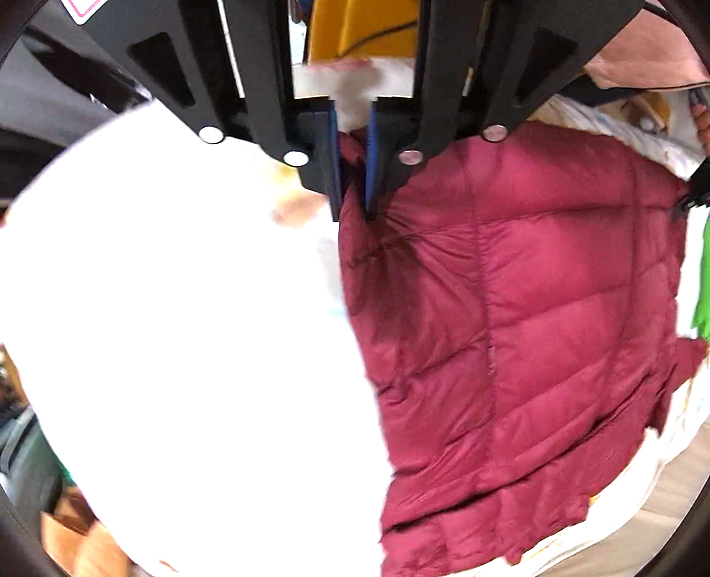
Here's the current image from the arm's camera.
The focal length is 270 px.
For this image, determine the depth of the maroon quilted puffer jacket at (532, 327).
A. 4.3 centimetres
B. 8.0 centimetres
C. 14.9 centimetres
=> C.
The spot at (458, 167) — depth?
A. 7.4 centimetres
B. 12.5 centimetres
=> B.
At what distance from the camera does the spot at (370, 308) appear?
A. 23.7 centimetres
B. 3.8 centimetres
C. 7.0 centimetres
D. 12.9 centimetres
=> D.
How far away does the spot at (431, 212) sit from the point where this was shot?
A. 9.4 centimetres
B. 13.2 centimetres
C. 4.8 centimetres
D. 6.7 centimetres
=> B.
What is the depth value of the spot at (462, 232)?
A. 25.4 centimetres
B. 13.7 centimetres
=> B.
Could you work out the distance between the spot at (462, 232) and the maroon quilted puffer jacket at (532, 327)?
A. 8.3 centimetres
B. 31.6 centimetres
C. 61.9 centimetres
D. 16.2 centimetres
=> A.
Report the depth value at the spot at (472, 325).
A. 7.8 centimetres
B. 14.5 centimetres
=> B.
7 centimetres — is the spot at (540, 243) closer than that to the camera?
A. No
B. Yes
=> A.
